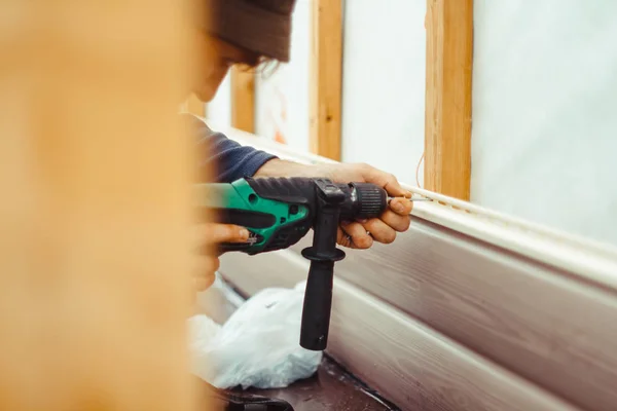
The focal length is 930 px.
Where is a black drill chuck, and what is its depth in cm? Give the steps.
Pixel: (363, 201)
Opposite edges: (340, 207), (387, 195)
Size in the image = √((387 − 340)² + (207 − 195)²) = 49 px
Physical size ≈ 5.9 cm
Depth = focal length × physical size / size in the image = 930 × 5.9 / 49 = 112.0 cm
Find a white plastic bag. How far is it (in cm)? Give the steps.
Pixel: (254, 343)
Opposite edges: (192, 362), (299, 330)
Size in the image = √((299 − 192)² + (362 − 330)²) = 112 px
Physical size ≈ 15.7 cm
Depth = focal length × physical size / size in the image = 930 × 15.7 / 112 = 130.4 cm
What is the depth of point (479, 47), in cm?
167.0
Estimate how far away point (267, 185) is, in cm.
110.9
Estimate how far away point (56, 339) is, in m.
0.60
